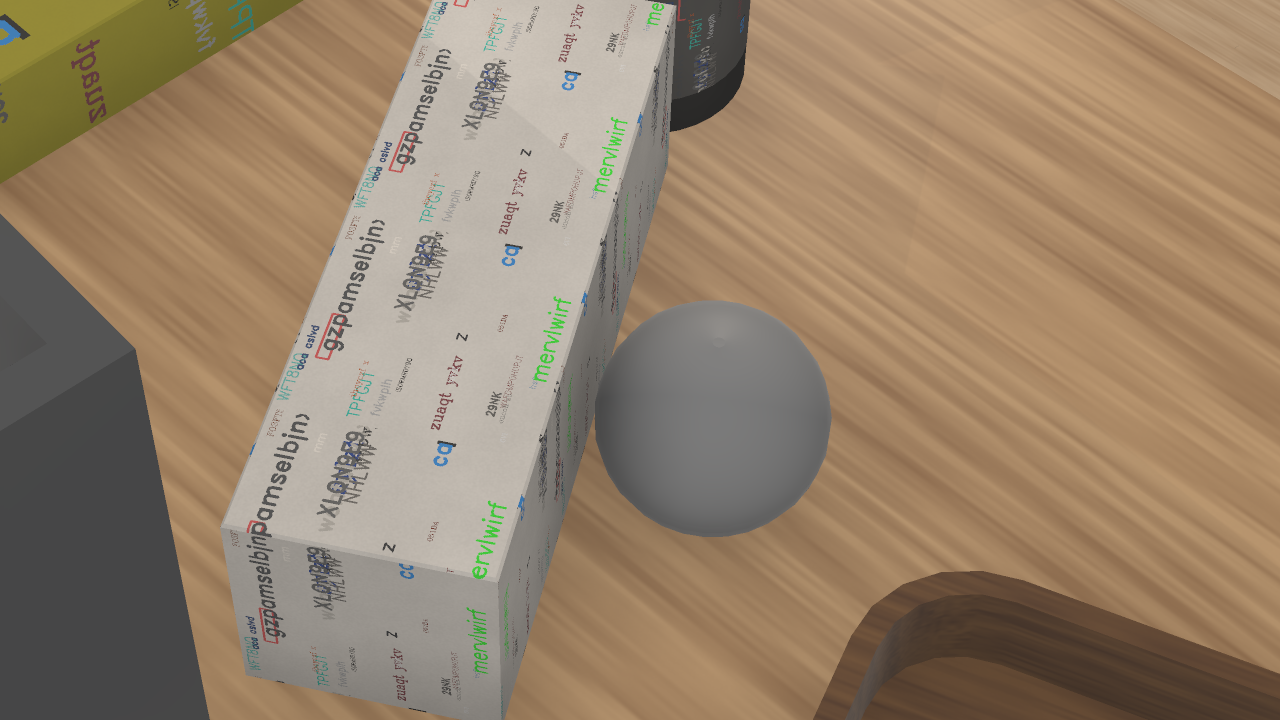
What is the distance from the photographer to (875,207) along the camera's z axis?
0.800m

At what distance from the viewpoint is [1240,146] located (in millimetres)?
823

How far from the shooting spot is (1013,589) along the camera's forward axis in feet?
2.188

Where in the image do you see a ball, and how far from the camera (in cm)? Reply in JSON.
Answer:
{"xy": [712, 418], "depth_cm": 66.8}

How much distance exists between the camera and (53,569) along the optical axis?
1.627ft

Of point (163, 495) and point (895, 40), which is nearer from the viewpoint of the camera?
point (163, 495)

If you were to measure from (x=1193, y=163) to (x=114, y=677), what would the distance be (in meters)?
0.429

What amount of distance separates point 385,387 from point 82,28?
0.201 m

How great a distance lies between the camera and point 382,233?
691 millimetres

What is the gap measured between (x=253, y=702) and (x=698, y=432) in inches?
5.58

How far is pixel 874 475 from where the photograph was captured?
732 mm

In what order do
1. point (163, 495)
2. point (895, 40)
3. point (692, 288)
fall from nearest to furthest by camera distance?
point (163, 495) → point (692, 288) → point (895, 40)

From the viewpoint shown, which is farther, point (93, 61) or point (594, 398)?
point (93, 61)

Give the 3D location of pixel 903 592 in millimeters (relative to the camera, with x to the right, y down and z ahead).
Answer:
(70, 62, 665)

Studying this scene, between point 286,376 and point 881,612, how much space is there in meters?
0.170

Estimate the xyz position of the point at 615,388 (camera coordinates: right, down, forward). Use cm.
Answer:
(-0.7, 0.8, 68.4)

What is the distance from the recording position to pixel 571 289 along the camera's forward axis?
680 millimetres

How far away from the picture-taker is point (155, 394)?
2.440 feet
